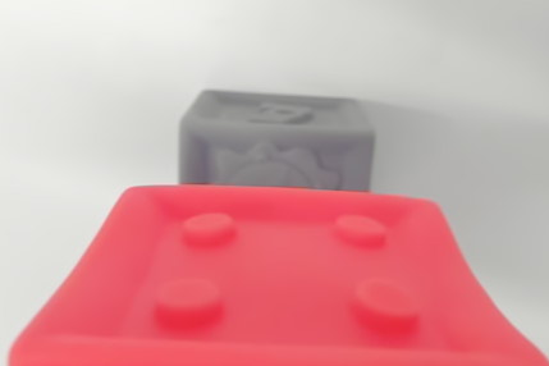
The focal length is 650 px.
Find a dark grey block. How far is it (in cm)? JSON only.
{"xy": [241, 138], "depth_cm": 18.2}
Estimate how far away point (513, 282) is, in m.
0.25
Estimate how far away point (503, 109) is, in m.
0.23
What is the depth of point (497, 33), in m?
0.22
